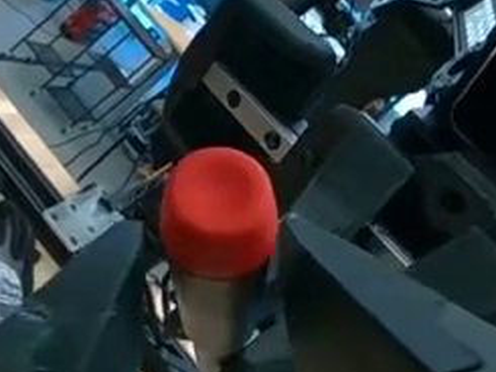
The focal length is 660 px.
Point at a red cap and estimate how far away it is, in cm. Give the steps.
Pixel: (219, 225)
Opposite edges: (219, 148), (219, 280)
Size in the image = 280 - 148 = 132 px
Physical size: about 1.5 cm
Distance = focal length * physical size / size in the image = 660 * 1.5 / 132 = 7.5 cm
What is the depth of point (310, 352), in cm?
9.0
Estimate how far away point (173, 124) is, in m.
0.237
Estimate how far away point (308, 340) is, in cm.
9.0
